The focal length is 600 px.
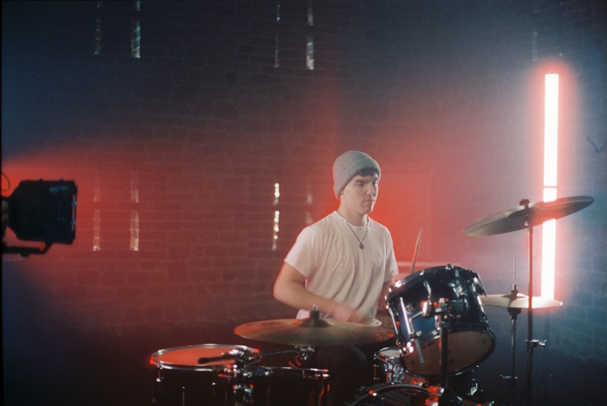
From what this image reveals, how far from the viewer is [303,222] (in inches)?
270

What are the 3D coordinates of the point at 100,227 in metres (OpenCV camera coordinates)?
(-2.15, 0.26, 6.37)

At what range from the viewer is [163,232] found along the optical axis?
21.4ft

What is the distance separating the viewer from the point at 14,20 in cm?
615

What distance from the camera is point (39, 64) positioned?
20.5ft

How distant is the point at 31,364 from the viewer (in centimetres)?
587

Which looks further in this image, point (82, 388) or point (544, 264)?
point (544, 264)

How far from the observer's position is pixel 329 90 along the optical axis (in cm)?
698

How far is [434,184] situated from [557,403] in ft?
9.71

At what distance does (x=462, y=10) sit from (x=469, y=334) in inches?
211

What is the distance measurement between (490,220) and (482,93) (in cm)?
382

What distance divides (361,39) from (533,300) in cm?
385

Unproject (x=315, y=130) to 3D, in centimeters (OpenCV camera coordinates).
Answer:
(14, -84, 694)

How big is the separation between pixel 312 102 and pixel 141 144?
77.9 inches

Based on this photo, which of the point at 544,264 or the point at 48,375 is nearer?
the point at 48,375

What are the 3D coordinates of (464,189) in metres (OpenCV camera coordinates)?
(1.95, -0.17, 7.28)

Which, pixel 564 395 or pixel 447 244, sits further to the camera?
pixel 447 244

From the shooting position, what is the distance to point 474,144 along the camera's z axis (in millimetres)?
7301

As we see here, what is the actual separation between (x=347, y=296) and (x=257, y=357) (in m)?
0.85

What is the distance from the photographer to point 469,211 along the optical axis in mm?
7227

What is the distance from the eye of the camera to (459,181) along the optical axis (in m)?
7.30
